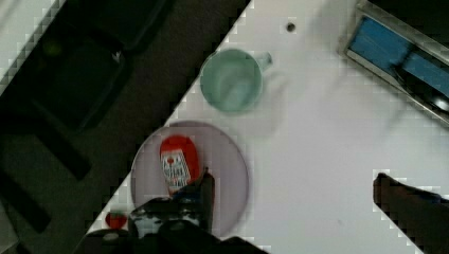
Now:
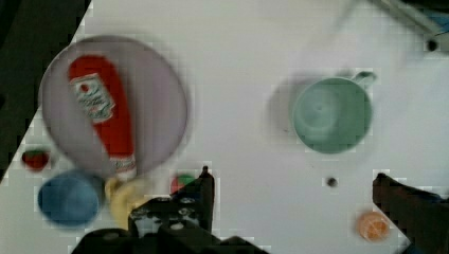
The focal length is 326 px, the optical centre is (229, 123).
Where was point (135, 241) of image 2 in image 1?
on the gripper
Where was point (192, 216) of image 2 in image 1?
on the gripper
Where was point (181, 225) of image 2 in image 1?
on the gripper
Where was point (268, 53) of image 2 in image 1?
out of view
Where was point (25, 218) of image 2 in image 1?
out of view
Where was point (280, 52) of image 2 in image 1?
out of view
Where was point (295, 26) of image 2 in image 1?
out of view
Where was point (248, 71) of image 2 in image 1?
out of view
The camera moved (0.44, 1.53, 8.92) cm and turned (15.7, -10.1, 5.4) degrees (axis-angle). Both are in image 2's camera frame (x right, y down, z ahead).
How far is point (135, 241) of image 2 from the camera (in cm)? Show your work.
Same point in image 1: it moves with the camera, so can't triangulate
Estimated depth ≈ 9.6 cm
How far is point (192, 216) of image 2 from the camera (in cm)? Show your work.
Same point in image 1: it moves with the camera, so can't triangulate
Estimated depth ≈ 10.9 cm
